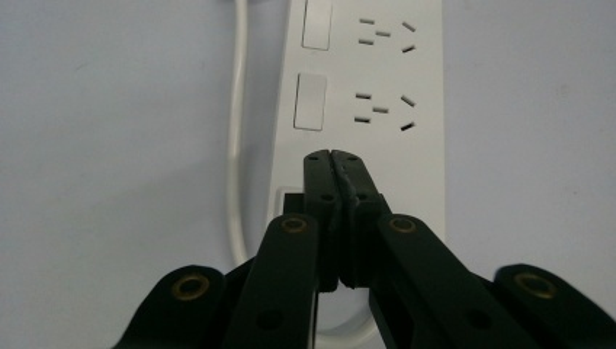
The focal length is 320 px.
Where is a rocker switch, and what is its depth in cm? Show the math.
Location: (310, 102)
Edges: (307, 128), (312, 74)
Size in pixels = sqrt((312 - 307)^2 + (128 - 74)^2) = 54 px
Real size: about 2.8 cm
Distance = focal length * real size / size in pixels = 320 * 2.8 / 54 = 16.6 cm
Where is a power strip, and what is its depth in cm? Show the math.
Location: (422, 146)
Edges: (276, 119), (443, 119)
Size in pixels = 443 - 276 = 167 px
Real size: about 8.5 cm
Distance = focal length * real size / size in pixels = 320 * 8.5 / 167 = 16.3 cm
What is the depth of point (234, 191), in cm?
15.0
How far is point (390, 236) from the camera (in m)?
0.072
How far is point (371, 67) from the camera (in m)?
0.161
